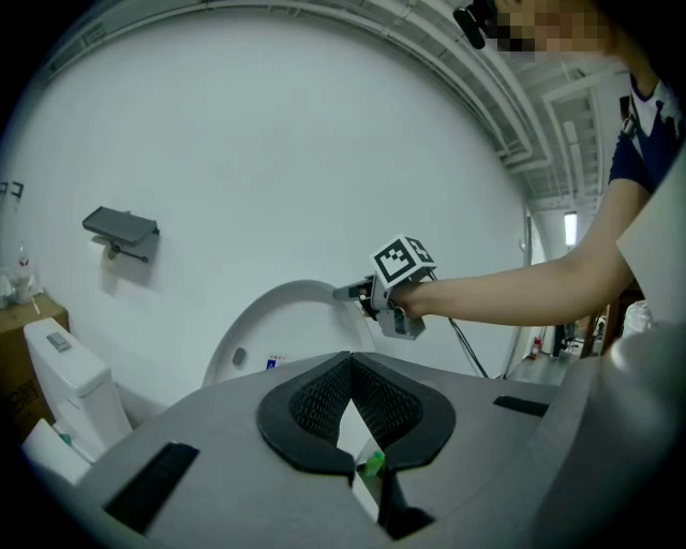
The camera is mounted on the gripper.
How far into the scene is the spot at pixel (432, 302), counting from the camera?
227 millimeters
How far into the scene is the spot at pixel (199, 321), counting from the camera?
344 millimeters
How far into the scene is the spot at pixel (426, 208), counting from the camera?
618 millimeters
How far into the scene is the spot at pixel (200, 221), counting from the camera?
338 millimeters
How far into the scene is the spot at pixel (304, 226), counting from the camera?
450 millimeters
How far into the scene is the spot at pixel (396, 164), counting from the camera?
554 millimeters
